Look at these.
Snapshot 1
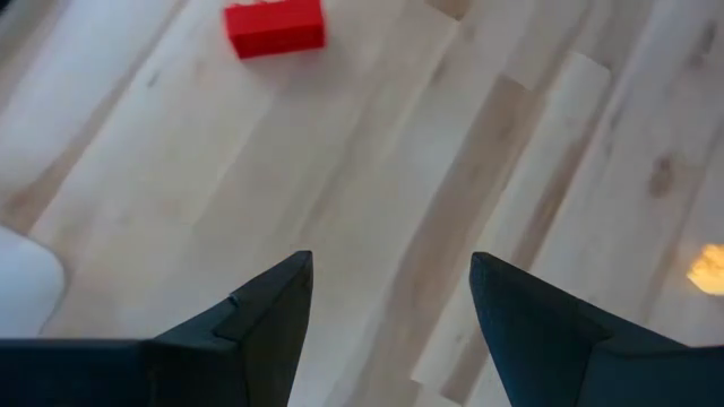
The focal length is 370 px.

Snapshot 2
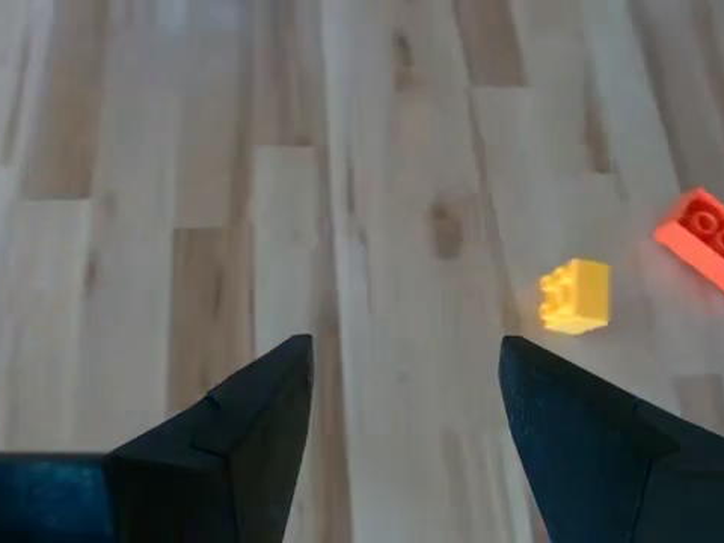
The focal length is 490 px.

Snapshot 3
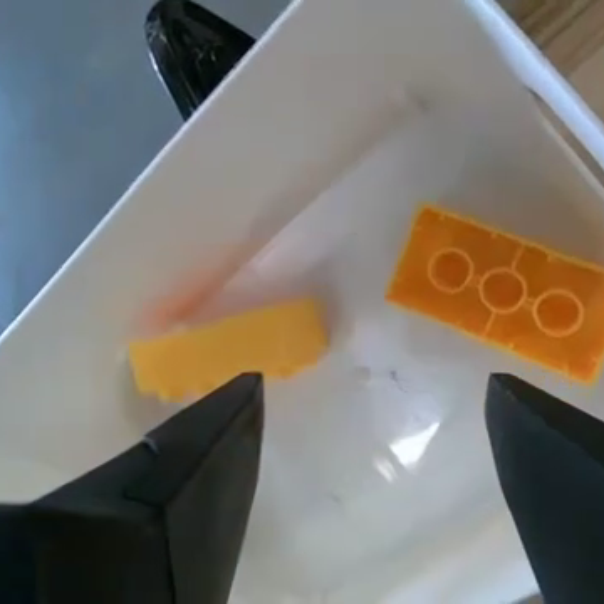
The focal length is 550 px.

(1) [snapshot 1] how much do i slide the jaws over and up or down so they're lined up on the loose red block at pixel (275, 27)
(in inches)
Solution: 2.6 to the left / 3.3 up
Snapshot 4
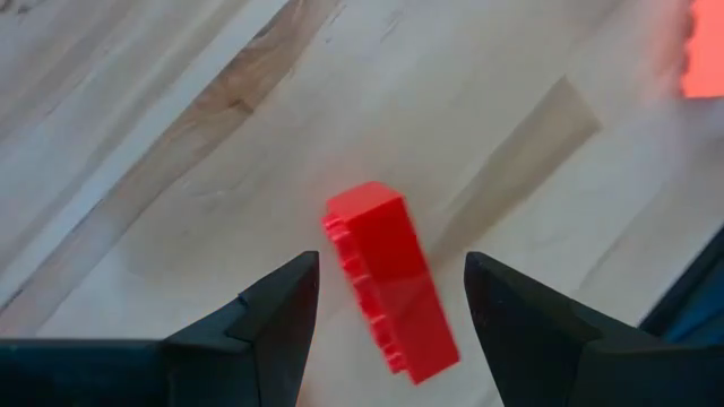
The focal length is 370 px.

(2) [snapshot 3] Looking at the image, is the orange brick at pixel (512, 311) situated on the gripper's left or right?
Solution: right
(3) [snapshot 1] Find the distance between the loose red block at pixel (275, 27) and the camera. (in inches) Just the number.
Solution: 9.1
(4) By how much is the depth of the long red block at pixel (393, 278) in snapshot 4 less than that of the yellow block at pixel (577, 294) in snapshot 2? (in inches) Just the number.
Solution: 5.1
